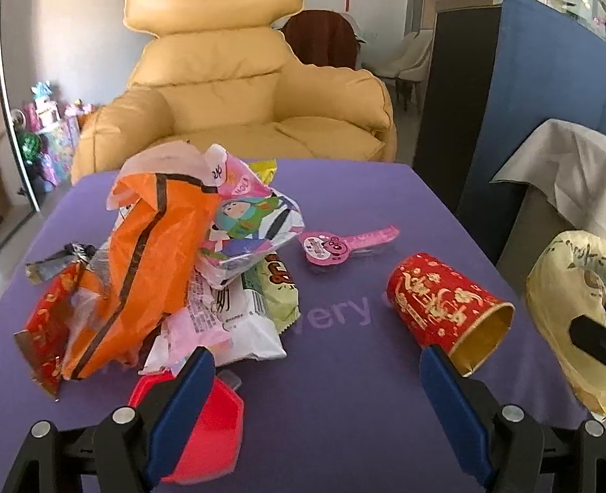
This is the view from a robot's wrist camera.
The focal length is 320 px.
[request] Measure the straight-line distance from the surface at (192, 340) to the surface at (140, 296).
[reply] 0.034m
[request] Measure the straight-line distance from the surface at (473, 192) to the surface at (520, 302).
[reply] 0.484m
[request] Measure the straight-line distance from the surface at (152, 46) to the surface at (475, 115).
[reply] 1.017m
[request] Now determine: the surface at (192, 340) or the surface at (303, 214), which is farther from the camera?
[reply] The surface at (303, 214)
